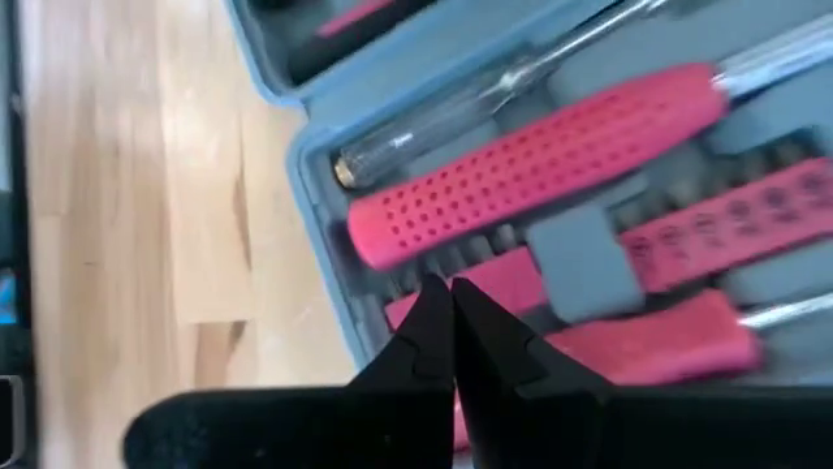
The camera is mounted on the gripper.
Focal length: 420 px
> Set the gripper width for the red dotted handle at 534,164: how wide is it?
About 0.024 m.
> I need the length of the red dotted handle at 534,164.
Roughly 0.117 m.
